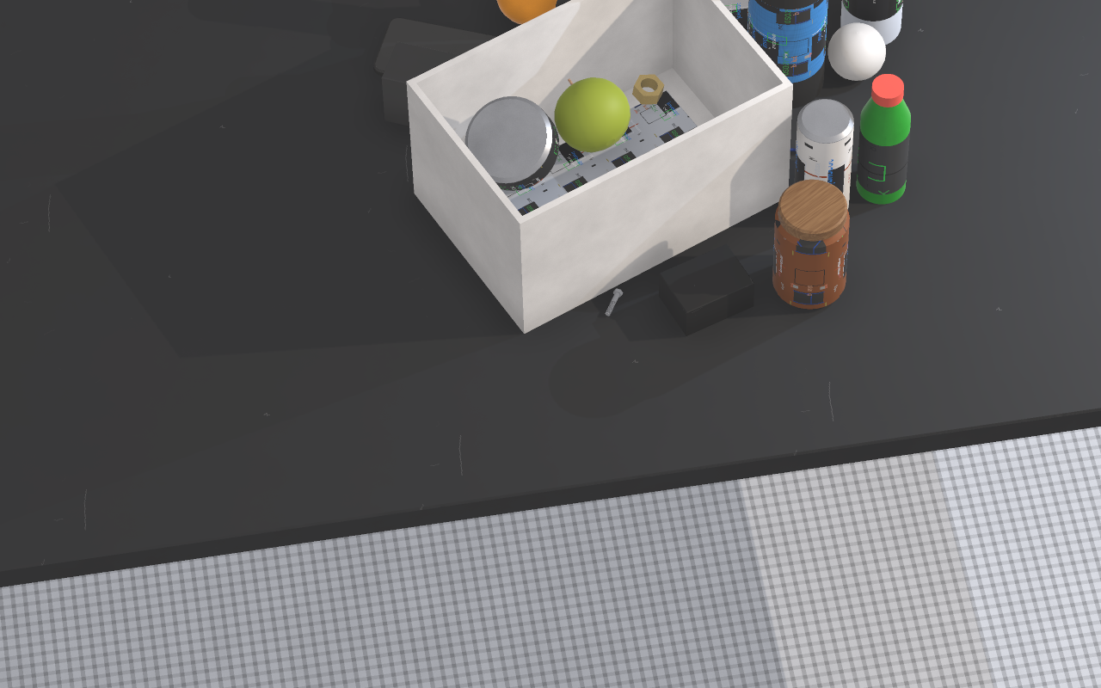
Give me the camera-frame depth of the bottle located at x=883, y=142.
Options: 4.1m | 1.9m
4.1m
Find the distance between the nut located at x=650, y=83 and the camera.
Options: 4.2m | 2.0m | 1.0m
4.2m
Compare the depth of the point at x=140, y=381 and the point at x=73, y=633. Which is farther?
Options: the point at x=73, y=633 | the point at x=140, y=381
the point at x=73, y=633
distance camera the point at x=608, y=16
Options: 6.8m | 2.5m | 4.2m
4.2m
